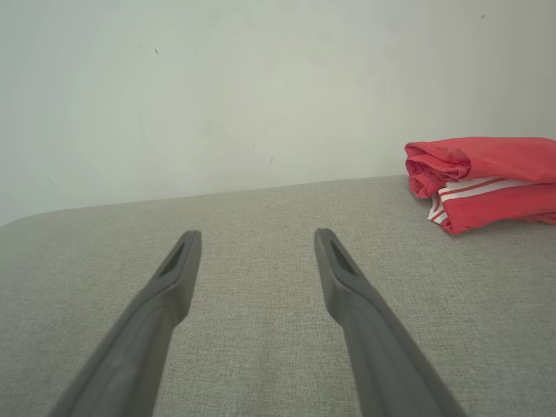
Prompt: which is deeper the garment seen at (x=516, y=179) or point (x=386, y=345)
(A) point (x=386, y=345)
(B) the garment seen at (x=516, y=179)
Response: (B) the garment seen at (x=516, y=179)

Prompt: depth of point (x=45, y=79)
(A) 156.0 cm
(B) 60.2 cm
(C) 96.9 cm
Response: (B) 60.2 cm

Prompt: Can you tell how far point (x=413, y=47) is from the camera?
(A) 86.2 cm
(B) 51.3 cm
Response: (B) 51.3 cm

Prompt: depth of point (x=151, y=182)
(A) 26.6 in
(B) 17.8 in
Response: (A) 26.6 in

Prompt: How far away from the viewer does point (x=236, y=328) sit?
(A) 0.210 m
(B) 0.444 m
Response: (A) 0.210 m

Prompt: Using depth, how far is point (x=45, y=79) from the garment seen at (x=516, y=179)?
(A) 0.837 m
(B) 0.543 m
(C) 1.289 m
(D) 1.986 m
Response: (A) 0.837 m

